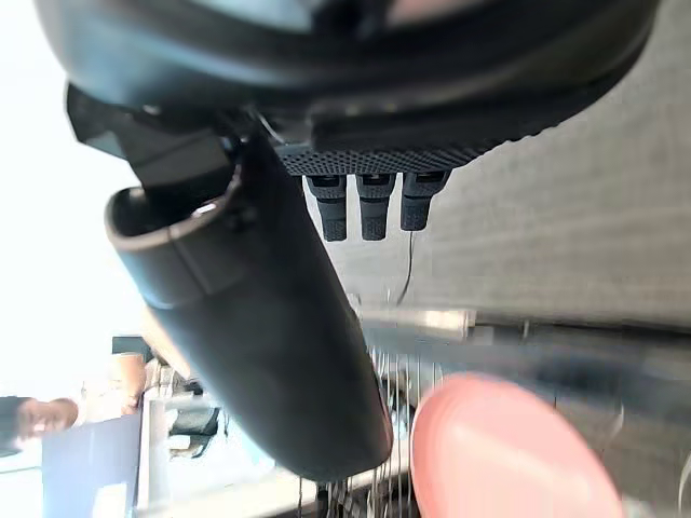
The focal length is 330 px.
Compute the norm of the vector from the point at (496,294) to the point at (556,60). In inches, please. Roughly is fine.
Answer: 32 inches.
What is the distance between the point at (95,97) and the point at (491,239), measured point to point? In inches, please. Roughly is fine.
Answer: 34 inches.
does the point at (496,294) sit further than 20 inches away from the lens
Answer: Yep.
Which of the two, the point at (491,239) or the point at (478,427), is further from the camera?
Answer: The point at (491,239).
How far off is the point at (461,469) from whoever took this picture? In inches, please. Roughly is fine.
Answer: 13 inches.
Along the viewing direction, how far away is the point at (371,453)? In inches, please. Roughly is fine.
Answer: 3 inches.
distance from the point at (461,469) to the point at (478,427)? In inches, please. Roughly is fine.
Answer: 2 inches.
